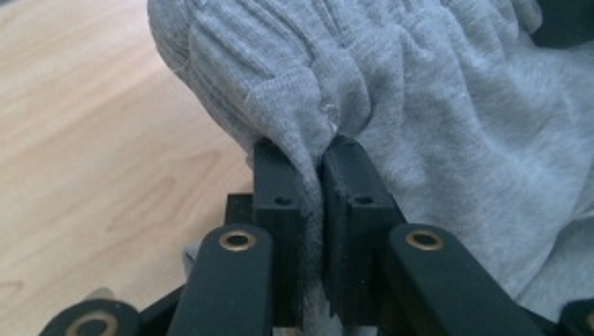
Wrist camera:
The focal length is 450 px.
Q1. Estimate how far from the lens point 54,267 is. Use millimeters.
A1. 175 mm from the camera.

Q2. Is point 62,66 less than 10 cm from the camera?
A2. no

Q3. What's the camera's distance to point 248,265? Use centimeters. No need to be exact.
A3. It's 6 cm away.

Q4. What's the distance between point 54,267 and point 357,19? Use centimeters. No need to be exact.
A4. Straight line: 15 cm.

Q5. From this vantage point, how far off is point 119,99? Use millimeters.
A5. Maybe 229 mm.

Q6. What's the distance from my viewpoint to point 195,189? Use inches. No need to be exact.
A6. Depth: 8 in.

